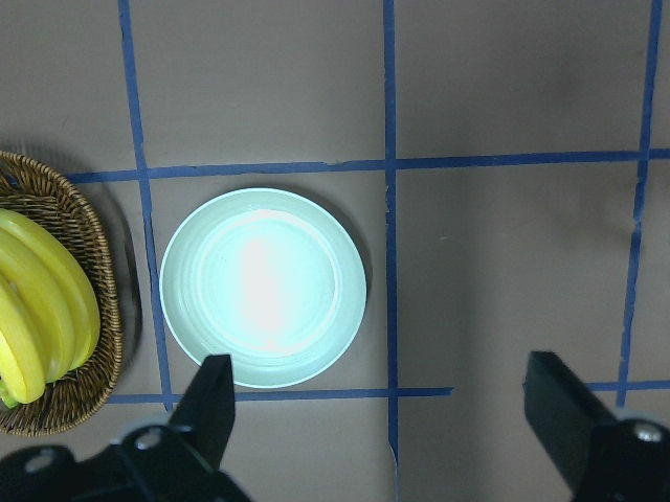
Query: Distance of the plate seen at x=262, y=287 relative to point x=49, y=453? Answer in a sentence.
Result: The distance separating point x=49, y=453 and the plate seen at x=262, y=287 is roughly 15.4 inches.
Query: What's the depth of point x=472, y=290 in this frame? Answer in a sentence.
Result: In camera coordinates, point x=472, y=290 has a depth of 19.3 inches.
Query: What is the distance between point x=451, y=334 and point x=472, y=290, measured point to point? Answer in a sentence.
Result: The Euclidean distance from point x=451, y=334 to point x=472, y=290 measures 2.0 inches.
Query: What's the depth of point x=114, y=374 in this frame? Answer in a sentence.
Result: In camera coordinates, point x=114, y=374 has a depth of 18.5 inches.
